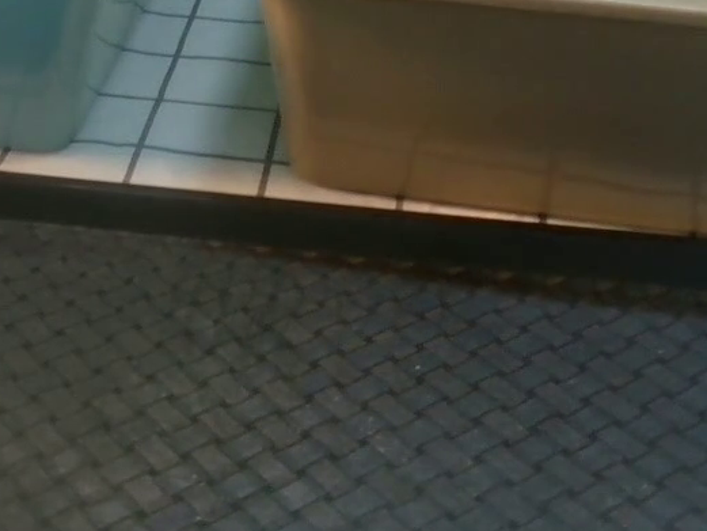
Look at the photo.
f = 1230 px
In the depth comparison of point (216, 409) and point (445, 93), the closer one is point (216, 409).
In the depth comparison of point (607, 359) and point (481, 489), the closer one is point (481, 489).
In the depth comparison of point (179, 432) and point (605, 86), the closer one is point (179, 432).
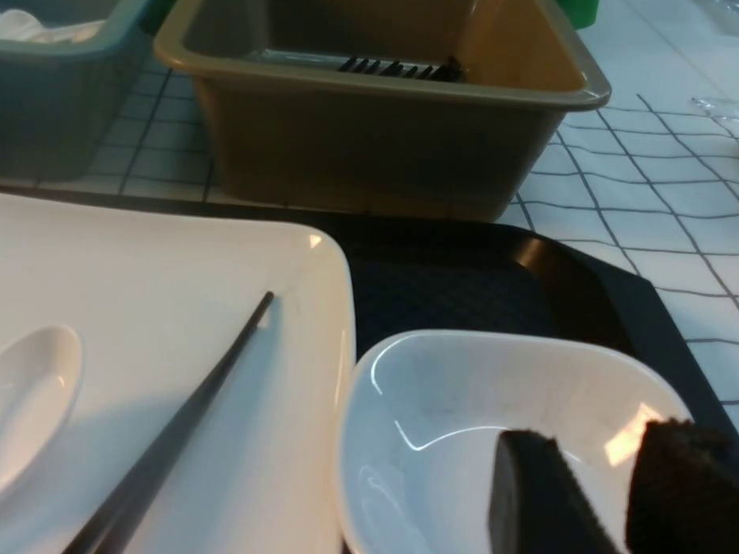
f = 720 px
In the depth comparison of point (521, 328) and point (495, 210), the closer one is point (521, 328).
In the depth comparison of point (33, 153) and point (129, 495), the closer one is point (129, 495).
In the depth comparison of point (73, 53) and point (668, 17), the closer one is point (73, 53).
